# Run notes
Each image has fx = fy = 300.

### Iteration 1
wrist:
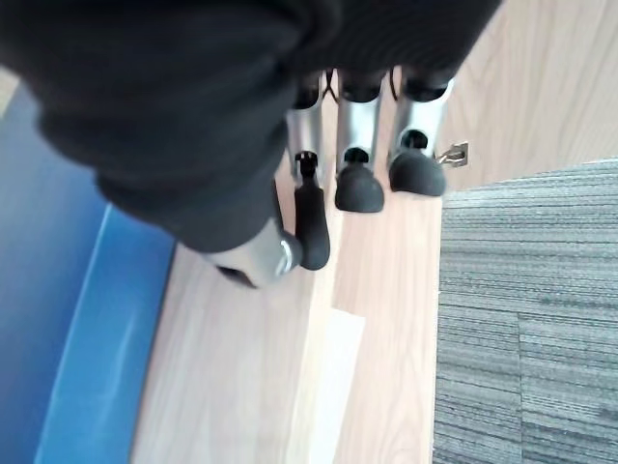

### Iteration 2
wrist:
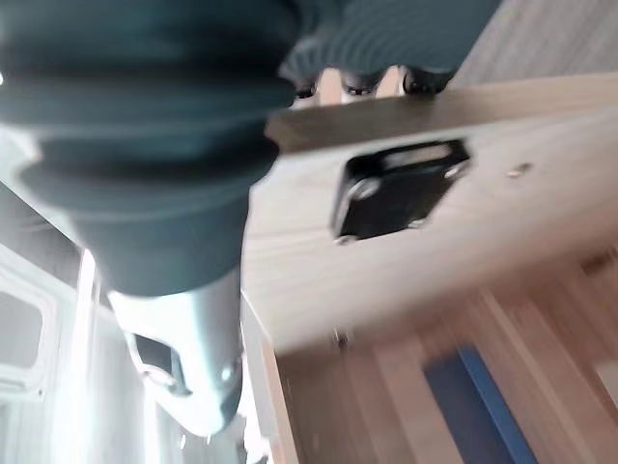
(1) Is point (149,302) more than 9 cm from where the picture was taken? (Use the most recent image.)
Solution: No.
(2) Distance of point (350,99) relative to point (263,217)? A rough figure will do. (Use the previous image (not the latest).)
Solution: Close to 7 cm.
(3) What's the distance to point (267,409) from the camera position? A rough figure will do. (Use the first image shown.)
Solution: 11 cm or so.
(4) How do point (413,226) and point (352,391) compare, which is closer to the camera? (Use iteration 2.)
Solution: Point (413,226) is nearer.
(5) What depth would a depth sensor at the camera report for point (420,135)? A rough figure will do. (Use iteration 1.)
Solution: Approximately 11 cm.
